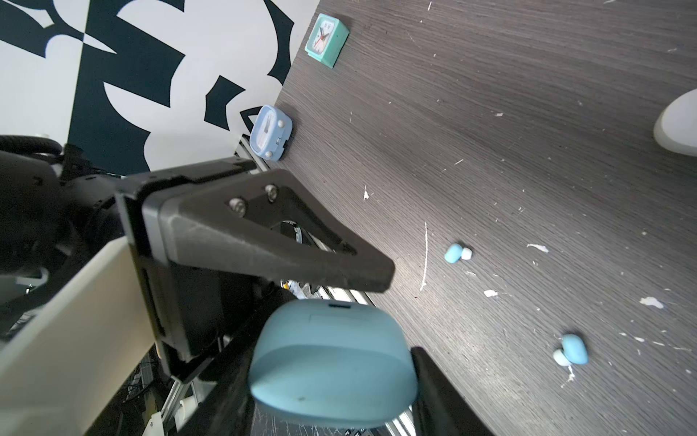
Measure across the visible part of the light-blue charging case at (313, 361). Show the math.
Physical size ≈ 5.4 cm
Endpoints: (253, 356), (415, 371)
Size in pixels = √((415 - 253)² + (371 - 356)²) = 163 px
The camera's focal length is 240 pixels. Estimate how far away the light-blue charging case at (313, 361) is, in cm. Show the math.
Depth = focal length · physical size / size in pixels = 240 · 5.4 / 163 = 8.0 cm
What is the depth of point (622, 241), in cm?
19.8
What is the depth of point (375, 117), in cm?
36.3
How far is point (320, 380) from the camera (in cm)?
7.8
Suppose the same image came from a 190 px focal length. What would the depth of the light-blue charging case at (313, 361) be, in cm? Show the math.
Depth = focal length · physical size / size in pixels = 190 · 5.4 / 163 = 6.3 cm
